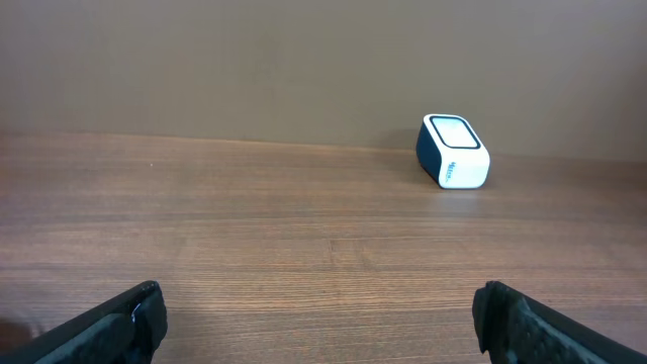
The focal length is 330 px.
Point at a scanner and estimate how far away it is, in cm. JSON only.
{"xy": [454, 152], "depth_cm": 52.0}
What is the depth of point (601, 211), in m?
0.53
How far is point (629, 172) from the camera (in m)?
0.70
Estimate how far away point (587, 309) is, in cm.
34.2
